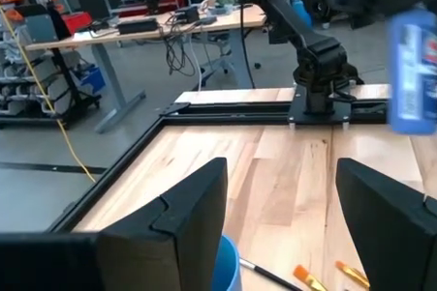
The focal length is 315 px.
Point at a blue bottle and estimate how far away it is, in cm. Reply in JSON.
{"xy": [413, 70], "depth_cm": 33.3}
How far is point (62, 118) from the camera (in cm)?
267.5
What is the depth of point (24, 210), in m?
1.840
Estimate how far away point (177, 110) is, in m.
0.765
